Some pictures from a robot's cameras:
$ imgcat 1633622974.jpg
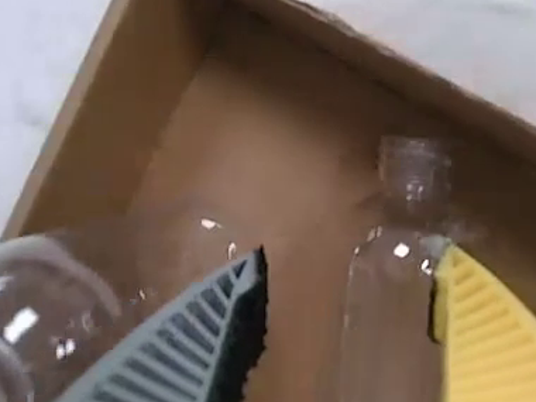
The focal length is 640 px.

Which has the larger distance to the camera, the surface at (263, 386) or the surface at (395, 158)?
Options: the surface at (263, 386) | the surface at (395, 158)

the surface at (263, 386)

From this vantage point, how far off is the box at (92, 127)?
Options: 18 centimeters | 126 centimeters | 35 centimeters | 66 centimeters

18 centimeters

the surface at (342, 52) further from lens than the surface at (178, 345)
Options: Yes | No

Yes

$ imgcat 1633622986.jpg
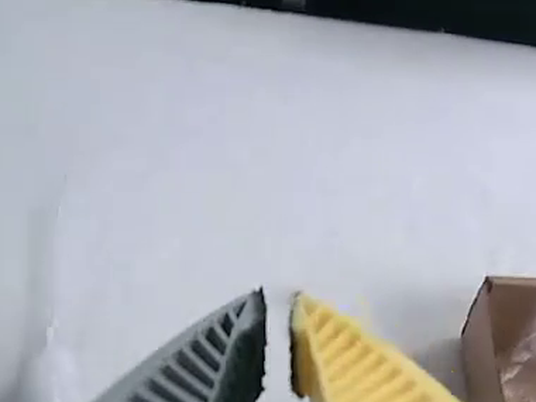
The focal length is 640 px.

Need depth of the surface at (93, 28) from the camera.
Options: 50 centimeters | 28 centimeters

50 centimeters

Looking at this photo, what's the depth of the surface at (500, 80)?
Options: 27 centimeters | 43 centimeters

43 centimeters

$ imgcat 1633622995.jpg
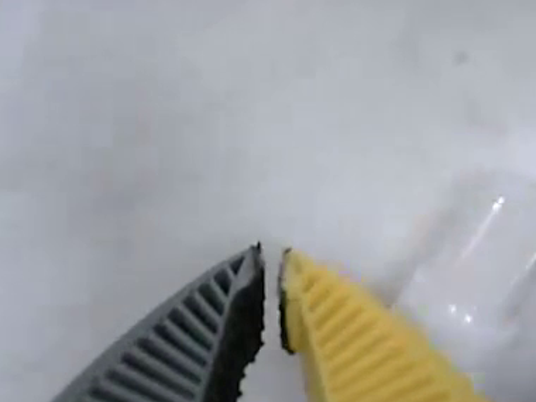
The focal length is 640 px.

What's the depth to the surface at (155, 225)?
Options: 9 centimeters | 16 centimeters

16 centimeters

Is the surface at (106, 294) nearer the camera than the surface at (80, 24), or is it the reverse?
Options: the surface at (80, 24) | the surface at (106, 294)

the surface at (80, 24)

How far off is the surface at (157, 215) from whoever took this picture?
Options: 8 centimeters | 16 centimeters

16 centimeters

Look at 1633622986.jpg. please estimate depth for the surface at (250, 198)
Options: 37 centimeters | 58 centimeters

37 centimeters

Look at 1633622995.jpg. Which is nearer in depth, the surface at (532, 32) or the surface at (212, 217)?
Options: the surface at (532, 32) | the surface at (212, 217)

the surface at (532, 32)

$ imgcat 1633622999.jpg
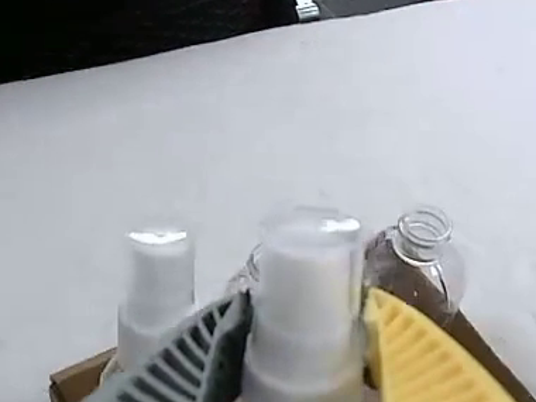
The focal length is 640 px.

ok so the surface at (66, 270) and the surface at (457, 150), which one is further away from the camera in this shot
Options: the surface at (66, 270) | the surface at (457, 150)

the surface at (457, 150)

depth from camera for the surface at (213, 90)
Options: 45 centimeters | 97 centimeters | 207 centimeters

45 centimeters

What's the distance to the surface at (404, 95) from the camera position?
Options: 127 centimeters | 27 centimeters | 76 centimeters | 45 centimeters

45 centimeters

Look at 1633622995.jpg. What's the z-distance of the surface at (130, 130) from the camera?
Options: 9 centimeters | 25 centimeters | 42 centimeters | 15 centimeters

15 centimeters

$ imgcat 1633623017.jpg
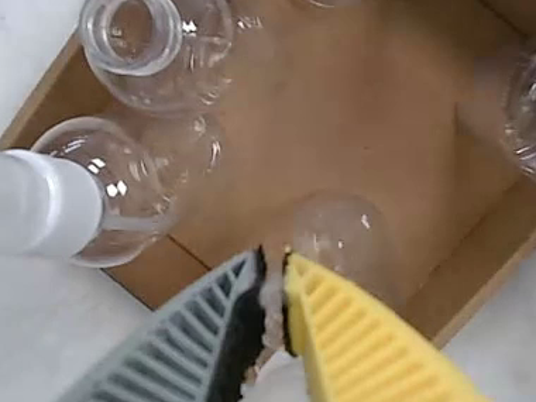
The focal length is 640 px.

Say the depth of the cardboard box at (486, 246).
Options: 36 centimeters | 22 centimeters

22 centimeters

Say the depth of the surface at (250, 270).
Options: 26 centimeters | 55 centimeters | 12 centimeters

12 centimeters

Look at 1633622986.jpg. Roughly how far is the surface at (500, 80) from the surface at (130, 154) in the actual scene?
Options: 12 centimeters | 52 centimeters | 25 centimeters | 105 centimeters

25 centimeters

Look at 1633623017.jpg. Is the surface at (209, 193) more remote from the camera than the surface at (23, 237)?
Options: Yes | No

Yes

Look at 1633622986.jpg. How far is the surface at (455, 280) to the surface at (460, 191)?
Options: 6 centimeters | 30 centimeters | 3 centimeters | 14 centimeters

6 centimeters

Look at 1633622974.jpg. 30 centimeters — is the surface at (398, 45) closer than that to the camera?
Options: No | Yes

Yes

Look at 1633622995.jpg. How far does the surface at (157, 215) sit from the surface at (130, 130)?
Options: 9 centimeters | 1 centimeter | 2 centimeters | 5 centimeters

2 centimeters

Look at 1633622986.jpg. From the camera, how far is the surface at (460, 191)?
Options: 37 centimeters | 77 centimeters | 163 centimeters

37 centimeters

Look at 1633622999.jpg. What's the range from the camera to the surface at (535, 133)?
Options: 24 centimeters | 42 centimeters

42 centimeters

